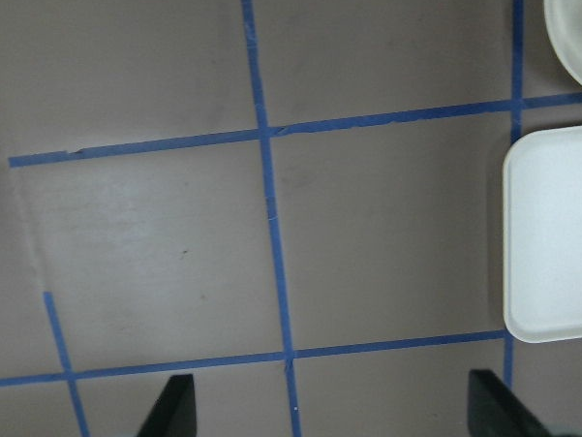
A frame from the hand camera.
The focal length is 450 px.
From where this photo was taken, how far away is pixel (x=19, y=224)? Answer in m. Answer in JSON. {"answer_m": 0.456}
Compute the depth of pixel (x=288, y=338) in camera coordinates. Answer in m. Answer in JSON. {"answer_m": 0.486}
Please tell me the depth of pixel (x=305, y=101) as seen from the camera. Answer in m. Answer in JSON. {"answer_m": 0.419}
Give me the depth of pixel (x=213, y=180). Answer in m. Answer in JSON. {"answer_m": 0.441}
Please tell me the depth of pixel (x=343, y=259) as seen from the camera. Answer in m. Answer in JSON. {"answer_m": 0.461}
